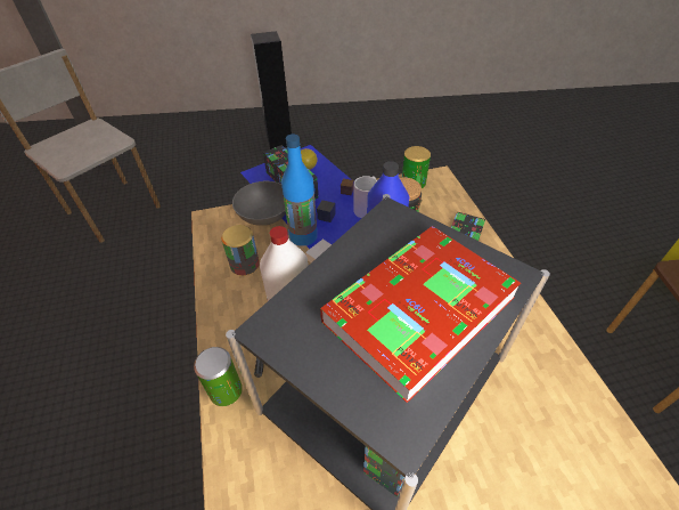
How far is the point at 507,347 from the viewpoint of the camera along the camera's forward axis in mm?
859

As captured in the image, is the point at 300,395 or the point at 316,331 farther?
the point at 300,395

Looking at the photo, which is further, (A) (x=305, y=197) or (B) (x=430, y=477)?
(A) (x=305, y=197)

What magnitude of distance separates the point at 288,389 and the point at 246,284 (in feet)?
1.002

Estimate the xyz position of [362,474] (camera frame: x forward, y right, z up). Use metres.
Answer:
(0.749, 0.041, -0.381)

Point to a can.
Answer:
(218, 375)

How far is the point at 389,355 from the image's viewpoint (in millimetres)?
565

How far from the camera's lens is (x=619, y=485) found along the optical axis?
740 millimetres

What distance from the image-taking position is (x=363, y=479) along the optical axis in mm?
743

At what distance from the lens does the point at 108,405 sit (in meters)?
1.815

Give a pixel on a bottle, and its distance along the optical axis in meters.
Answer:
(299,196), 1.018 meters

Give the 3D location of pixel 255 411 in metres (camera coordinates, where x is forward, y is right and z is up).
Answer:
(0.840, -0.163, -0.305)

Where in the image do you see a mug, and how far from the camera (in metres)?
(362, 195), 1.149 metres

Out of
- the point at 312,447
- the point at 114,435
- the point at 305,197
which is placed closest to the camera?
the point at 312,447

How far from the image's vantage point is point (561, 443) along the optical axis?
78.9cm

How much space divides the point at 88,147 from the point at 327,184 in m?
1.678

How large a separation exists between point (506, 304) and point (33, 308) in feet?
7.700

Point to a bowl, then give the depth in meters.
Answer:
[260,203], 1.249 meters

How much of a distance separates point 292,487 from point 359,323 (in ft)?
1.178

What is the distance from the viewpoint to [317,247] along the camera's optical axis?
1099 millimetres

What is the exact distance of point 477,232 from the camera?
112.3 centimetres
